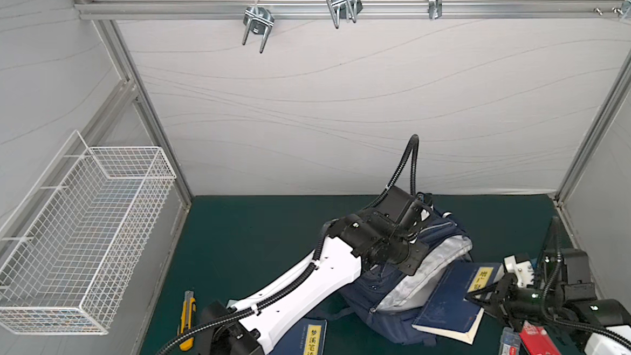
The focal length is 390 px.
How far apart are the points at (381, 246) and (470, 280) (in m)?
0.321
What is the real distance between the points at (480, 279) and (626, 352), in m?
0.313
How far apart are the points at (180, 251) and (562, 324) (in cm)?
98.9
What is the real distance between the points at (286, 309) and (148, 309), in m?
0.735
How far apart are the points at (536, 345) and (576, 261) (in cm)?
35.7
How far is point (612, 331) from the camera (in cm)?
52.7
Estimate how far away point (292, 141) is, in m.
1.109
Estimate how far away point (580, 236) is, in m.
1.209
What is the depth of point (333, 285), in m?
0.542
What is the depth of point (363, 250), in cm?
55.3
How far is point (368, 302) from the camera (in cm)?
85.6
